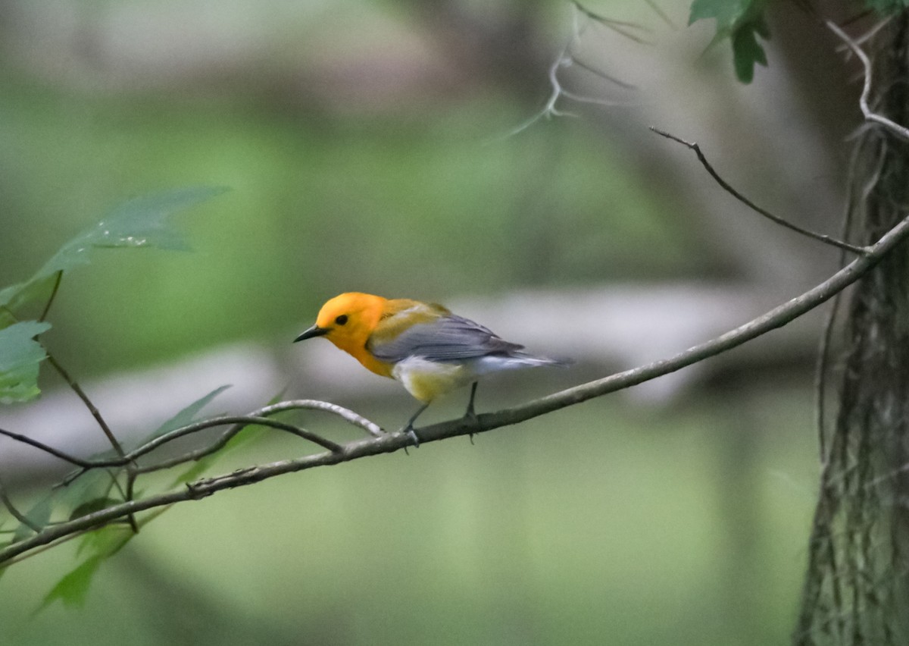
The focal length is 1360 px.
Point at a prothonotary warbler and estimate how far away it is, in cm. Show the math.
Position in the image: (417, 345)
Edges: (315, 319), (564, 363)
Size in pixels = sqrt((564 - 315)^2 + (363 - 319)^2) = 253 px
True size ≈ 12.9 cm
Depth = focal length * true size / size in pixels = 1360 * 12.9 / 253 = 69.3 cm
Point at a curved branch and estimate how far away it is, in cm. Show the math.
Position in the image: (226, 421)
Edges: (124, 456), (339, 445)
Size in pixels = sqrt((339 - 124)^2 + (456 - 445)^2) = 215 px
True size ≈ 9.4 cm
Depth = focal length * true size / size in pixels = 1360 * 9.4 / 215 = 59.5 cm
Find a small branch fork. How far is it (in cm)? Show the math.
Position in the image: (754, 205)
Edges: (650, 127), (866, 253)
Size in pixels = sqrt((866 - 650)^2 + (253 - 127)^2) = 250 px
True size ≈ 10.3 cm
Depth = focal length * true size / size in pixels = 1360 * 10.3 / 250 = 56.0 cm
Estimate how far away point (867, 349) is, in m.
0.734
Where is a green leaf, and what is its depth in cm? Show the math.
Position in the image: (226, 447)
Edges: (171, 486), (283, 391)
Size in pixels = sqrt((283 - 171)^2 + (486 - 391)^2) = 147 px
True size ≈ 7.2 cm
Depth = focal length * true size / size in pixels = 1360 * 7.2 / 147 = 66.6 cm
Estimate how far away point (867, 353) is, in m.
0.735
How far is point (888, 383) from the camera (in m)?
0.737
